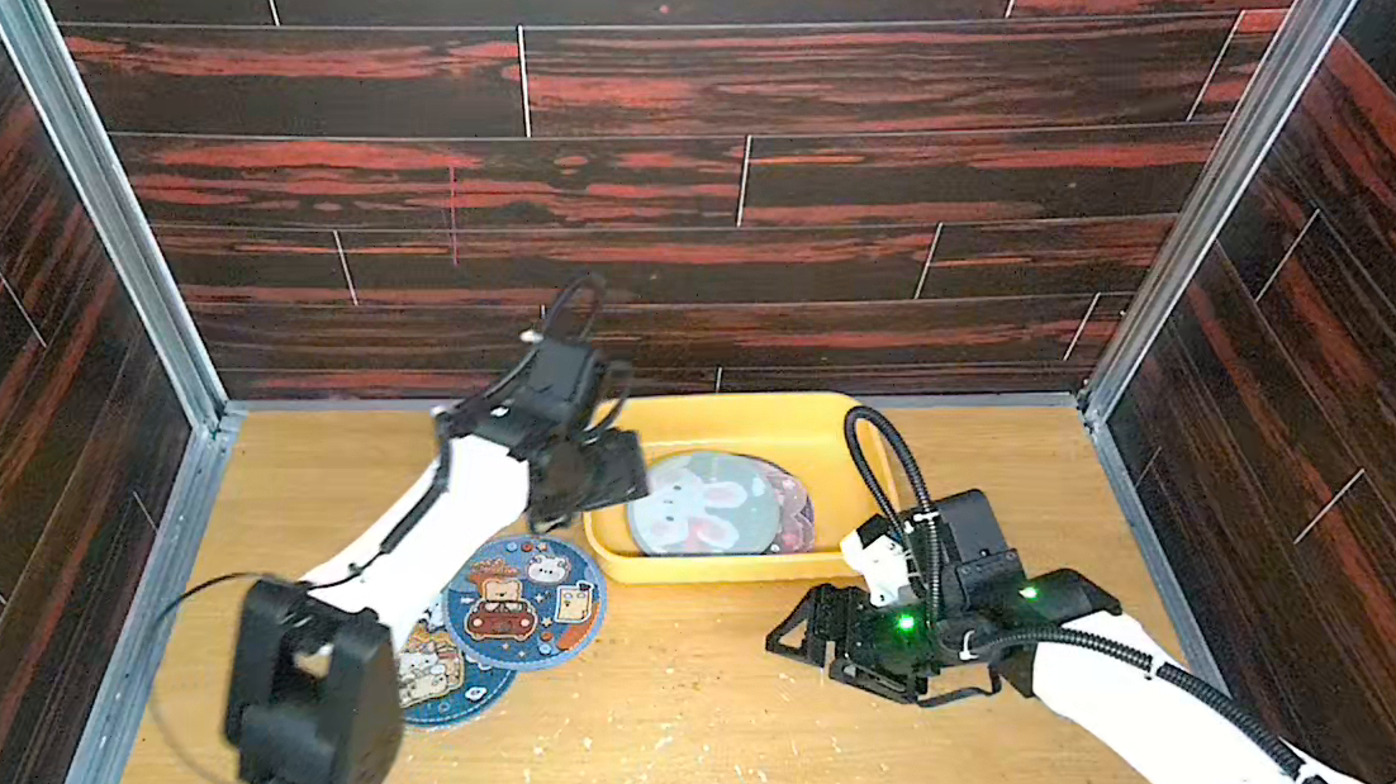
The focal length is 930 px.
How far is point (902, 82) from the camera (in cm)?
90.3
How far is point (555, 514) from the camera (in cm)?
85.2
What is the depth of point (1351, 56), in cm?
83.9
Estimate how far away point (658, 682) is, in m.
0.979
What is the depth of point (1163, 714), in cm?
51.2
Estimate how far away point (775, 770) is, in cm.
90.6
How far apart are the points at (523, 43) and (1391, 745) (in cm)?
98.4
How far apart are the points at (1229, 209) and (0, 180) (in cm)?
123.2
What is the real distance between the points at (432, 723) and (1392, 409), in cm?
90.7
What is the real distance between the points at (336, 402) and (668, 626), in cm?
56.4
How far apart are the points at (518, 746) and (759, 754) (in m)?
0.240
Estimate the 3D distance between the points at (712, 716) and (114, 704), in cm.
64.0
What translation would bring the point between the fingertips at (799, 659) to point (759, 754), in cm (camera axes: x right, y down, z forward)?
-2.3, 11.0, 8.7
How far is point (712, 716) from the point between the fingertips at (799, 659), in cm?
14.9
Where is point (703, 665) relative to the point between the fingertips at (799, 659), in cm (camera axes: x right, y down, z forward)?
-7.3, 3.1, 13.8
